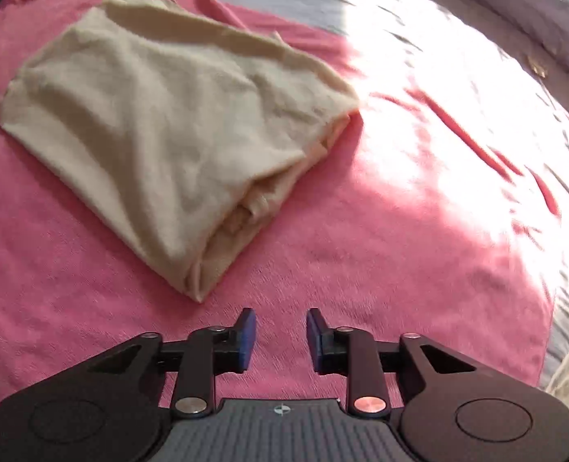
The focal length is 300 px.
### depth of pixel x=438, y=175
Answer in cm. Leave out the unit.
30.5

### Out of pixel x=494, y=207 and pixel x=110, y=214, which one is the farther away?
pixel x=494, y=207

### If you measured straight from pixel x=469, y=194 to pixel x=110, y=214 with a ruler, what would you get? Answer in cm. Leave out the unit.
37.0

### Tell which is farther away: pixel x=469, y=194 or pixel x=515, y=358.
pixel x=469, y=194

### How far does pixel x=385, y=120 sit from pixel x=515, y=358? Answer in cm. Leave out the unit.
30.4

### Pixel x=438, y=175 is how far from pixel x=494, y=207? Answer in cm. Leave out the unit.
8.5

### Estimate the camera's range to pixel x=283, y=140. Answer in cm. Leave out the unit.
28.2

